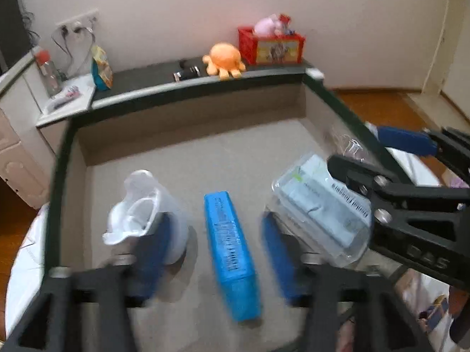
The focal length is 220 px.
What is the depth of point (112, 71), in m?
1.064
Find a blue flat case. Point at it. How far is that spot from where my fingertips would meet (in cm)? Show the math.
Where the fingertips would meet: pixel (214, 217), depth ≈ 13.1 cm
Blue flat case: pixel (231, 254), depth ≈ 14.2 cm
Ahead = object depth − fingertip depth = 14.2 − 13.1 = 1.1 cm
Right of the fingertips ≈ 1.2 cm
Down from the fingertips ≈ 3.0 cm
Distance = √(ahead² + right² + down²) = √(1.1² + 1.2² + 3.0²) = 3.4 cm
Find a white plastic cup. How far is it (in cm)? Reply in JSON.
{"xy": [146, 211], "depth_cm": 12.9}
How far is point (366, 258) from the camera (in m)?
0.143
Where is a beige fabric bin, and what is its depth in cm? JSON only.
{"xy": [185, 155], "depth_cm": 22.5}
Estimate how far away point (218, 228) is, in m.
0.157
